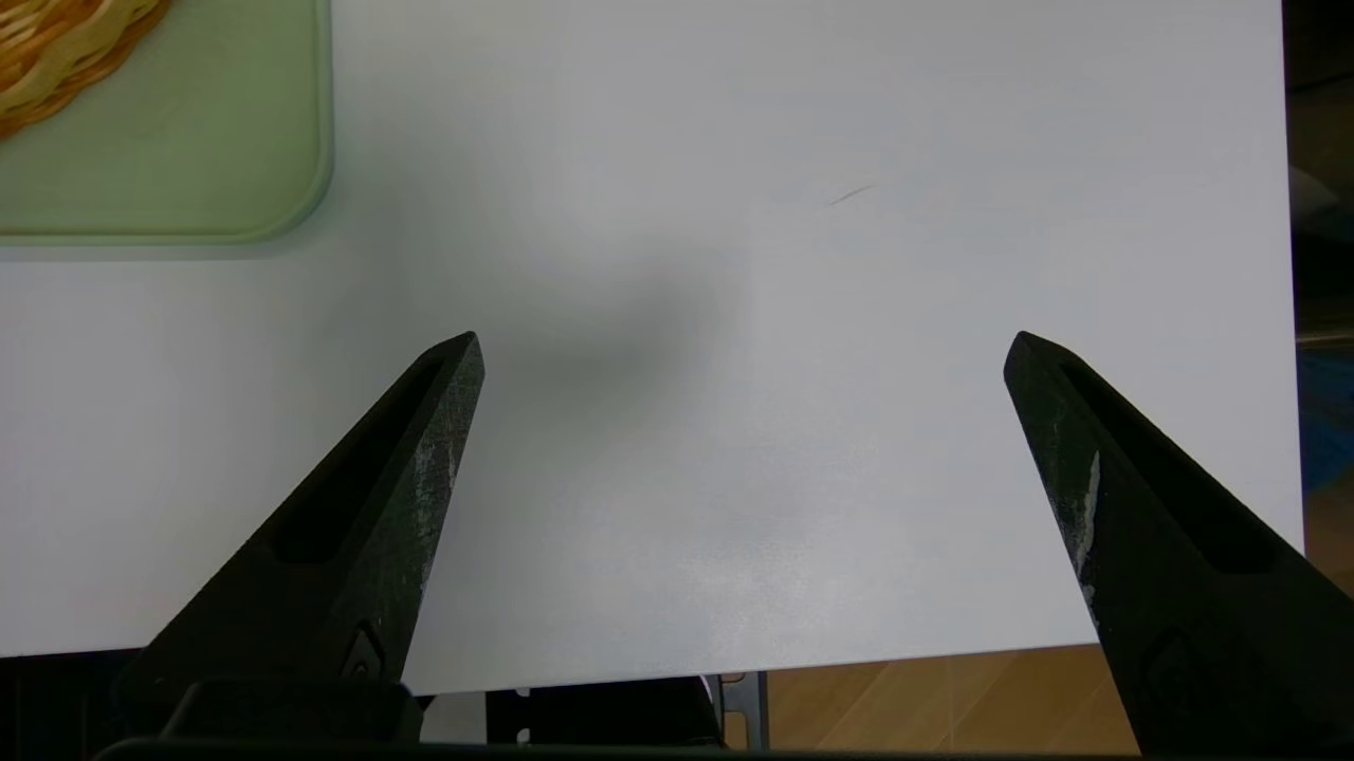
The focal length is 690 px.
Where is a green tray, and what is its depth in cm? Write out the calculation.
Pixel: (181, 156)
Opposite edges: (43, 122), (331, 122)
Size in pixels = 331 − 43 = 288 px
Physical size ≈ 9.8 cm
Distance from the camera = focal length × physical size ÷ size in pixels = 690 × 9.8 ÷ 288 = 23.5 cm
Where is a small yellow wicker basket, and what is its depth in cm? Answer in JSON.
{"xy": [68, 38], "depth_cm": 20.7}
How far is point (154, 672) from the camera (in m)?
0.059
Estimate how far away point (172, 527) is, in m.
0.248
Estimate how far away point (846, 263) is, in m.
0.278
